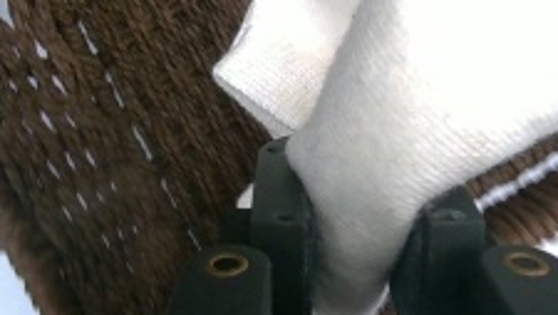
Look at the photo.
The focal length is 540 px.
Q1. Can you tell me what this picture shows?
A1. A dark gripper is pinching a piece of white fabric above a brown, ribbed, knitted or woven item with pale gaps showing through it.

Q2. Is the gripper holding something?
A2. Yes, it is.

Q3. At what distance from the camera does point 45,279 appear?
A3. 13.2cm.

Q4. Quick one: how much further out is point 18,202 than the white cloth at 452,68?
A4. 6.5cm.

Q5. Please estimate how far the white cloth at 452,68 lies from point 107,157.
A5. 15.2cm.

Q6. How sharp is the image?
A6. It is rather soft and low in resolution, with blurry details.

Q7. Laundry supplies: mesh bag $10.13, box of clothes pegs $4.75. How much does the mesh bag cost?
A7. The mesh bag costs $10.13.

